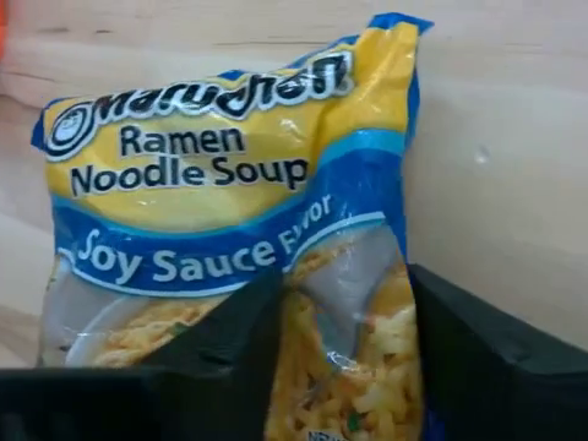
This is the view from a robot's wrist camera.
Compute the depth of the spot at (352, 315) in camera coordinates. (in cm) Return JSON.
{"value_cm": 8.5}

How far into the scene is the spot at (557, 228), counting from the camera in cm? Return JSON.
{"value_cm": 10.2}

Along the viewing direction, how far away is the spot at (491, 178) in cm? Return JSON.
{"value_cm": 11.1}

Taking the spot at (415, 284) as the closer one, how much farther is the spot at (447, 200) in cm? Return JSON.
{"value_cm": 2.4}

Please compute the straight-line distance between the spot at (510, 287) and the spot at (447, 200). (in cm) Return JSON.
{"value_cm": 2.9}

